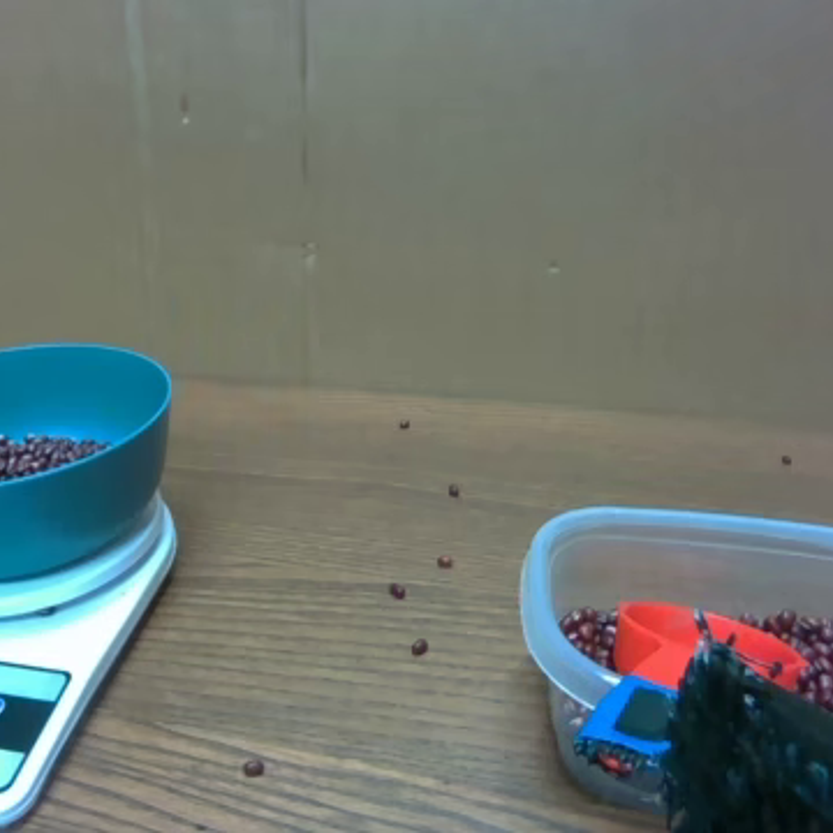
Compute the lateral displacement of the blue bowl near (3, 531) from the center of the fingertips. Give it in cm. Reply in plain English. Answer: 13.4 cm left.
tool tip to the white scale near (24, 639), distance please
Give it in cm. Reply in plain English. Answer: Distance is 28.5 cm.
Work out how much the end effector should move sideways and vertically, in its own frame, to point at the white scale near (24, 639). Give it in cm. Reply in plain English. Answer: Move the gripper 13.2 cm left and 16.3 cm down.
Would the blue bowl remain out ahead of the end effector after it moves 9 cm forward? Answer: yes
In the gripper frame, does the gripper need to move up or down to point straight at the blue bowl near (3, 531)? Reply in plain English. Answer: In the gripper frame, pointing straight at the blue bowl near (3, 531) requires the gripper to move down.
